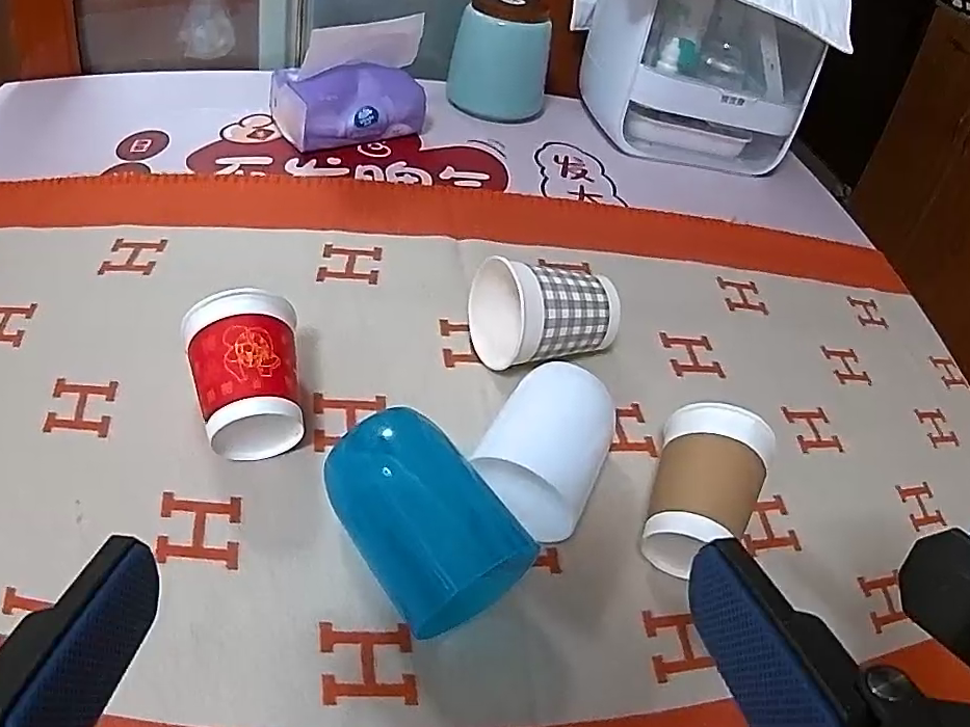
Query: The teal canister at pixel (500, 57) is how far from the white cup at pixel (550, 450)? Roughly is fine.
Result: My estimate is 49 cm.
Query: Which is the far one, the blue plastic cup at pixel (425, 538) or the grey checked cup at pixel (558, 310)?
Result: The grey checked cup is further away.
Query: Does the red paper cup at pixel (245, 374) have a width larger than 11 cm?
Result: no
Query: What's nearer the camera in this picture, the purple tissue pack or the brown paper cup at pixel (708, 483)?
Result: It's the brown paper cup.
Query: Estimate the physical length of the red paper cup at pixel (245, 374) from the picture. Roughly is fine.
Result: Roughly 10 cm at its longest.
Query: Can you measure the brown paper cup at pixel (708, 483) to the purple tissue pack at pixel (347, 107)? Roughly is fine.
Result: They're about 47 cm apart.
